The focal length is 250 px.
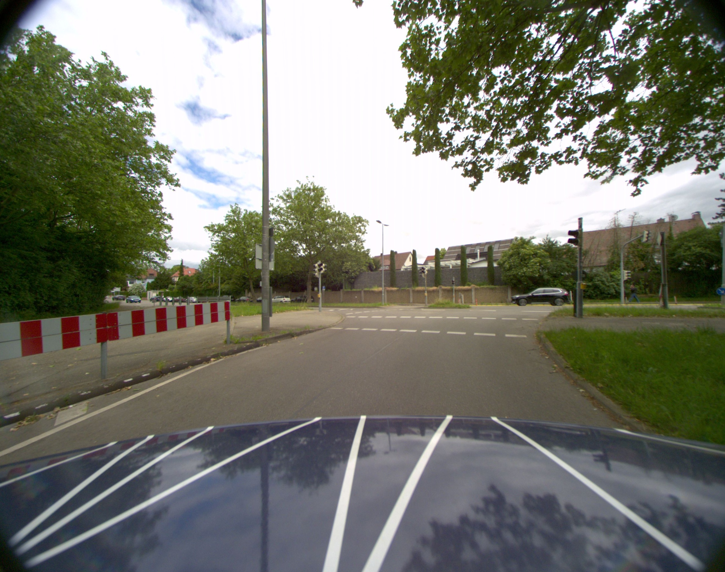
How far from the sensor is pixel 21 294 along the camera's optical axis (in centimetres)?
1224

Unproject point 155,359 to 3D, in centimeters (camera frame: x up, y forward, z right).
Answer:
(-182, 658, -538)

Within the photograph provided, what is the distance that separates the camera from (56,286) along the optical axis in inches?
556

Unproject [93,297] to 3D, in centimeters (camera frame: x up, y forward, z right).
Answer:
(-62, 1824, -1939)

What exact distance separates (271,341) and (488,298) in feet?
100

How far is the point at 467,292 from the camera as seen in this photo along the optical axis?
108 ft

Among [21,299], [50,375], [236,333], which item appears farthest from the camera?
[21,299]

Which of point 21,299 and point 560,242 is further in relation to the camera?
point 560,242

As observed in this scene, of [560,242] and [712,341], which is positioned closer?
[712,341]

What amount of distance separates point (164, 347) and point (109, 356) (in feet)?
4.00

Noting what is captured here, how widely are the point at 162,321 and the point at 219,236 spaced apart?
3230cm

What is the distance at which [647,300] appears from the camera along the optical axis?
26150 mm

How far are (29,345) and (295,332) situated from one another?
588 centimetres

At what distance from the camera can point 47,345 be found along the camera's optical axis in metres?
3.82

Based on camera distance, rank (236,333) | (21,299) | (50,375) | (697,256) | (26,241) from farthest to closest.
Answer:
(697,256), (26,241), (21,299), (236,333), (50,375)

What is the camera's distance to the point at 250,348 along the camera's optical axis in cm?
679

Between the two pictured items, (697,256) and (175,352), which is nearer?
(175,352)

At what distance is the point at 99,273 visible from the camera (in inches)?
749

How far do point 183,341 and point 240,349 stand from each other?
12.1ft

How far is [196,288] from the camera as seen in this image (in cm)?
6331

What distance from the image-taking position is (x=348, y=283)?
143ft

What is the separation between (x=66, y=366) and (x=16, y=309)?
13286mm

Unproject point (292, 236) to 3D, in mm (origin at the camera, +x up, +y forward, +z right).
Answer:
(5464, 26757, -7513)
